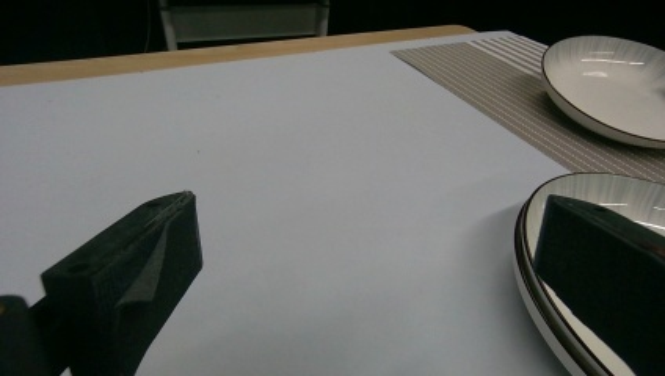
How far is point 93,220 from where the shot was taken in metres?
0.20

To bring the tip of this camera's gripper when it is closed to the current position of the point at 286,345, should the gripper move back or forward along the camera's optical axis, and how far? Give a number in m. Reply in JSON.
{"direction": "forward", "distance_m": 0.048}

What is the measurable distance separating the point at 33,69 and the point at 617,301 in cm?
48.0

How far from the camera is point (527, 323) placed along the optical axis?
0.608 ft

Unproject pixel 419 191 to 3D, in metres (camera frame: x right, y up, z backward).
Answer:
(0.065, -0.003, -0.257)

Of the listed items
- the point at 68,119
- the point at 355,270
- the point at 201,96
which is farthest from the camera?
the point at 201,96

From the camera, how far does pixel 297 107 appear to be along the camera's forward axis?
0.33 meters

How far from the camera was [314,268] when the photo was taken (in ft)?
0.64

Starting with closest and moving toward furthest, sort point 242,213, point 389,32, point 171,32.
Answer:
1. point 242,213
2. point 389,32
3. point 171,32

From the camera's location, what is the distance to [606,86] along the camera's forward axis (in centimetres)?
42.4

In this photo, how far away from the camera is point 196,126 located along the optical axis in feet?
0.95

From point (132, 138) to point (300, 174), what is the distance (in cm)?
13.7

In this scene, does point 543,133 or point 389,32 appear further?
point 389,32

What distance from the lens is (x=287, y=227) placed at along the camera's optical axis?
21.6 centimetres

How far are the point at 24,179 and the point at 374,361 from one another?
24.5cm

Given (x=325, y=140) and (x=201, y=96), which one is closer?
(x=325, y=140)

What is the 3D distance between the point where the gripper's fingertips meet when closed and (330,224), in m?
0.11

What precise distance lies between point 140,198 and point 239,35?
1.58m

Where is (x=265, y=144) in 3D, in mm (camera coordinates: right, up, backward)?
(-55, 36, -279)

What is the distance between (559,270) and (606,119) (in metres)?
0.39

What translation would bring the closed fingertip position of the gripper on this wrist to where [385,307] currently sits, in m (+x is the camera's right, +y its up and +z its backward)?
(0.018, -0.057, -0.069)

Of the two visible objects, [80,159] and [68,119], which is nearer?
[80,159]

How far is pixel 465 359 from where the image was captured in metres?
0.17

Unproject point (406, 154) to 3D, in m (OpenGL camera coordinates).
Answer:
(0.063, 0.029, -0.291)

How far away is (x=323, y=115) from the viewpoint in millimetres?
324

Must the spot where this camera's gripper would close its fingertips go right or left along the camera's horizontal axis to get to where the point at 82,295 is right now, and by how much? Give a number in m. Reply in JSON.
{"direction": "left", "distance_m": 0.048}

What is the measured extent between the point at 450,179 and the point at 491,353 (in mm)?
137
